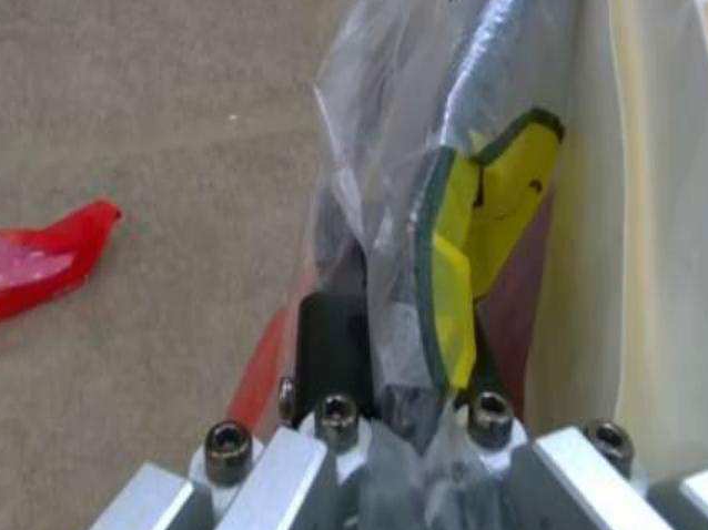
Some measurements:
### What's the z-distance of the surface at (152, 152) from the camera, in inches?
approximately 23.3in

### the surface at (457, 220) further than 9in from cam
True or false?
false

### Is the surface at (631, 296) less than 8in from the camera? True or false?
true

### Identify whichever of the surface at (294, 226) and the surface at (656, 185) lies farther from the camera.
the surface at (294, 226)

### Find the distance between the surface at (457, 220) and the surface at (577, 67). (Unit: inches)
approximately 1.6in

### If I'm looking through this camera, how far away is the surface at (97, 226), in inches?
approximately 19.5in

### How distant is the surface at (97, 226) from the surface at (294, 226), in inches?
approximately 7.9in

